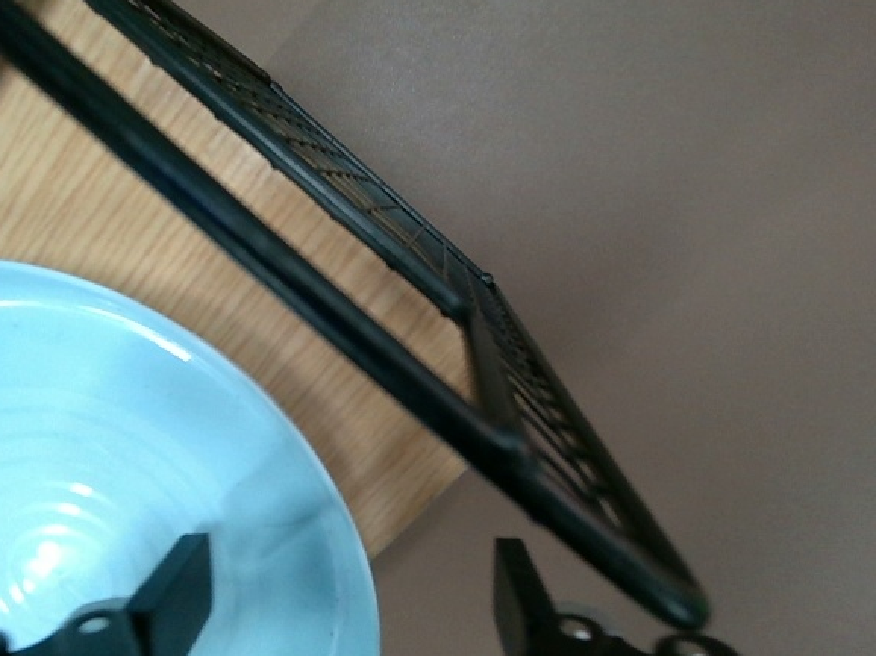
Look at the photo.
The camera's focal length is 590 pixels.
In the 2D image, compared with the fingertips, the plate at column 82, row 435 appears higher.
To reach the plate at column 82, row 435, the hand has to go left.
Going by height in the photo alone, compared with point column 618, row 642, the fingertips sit higher.
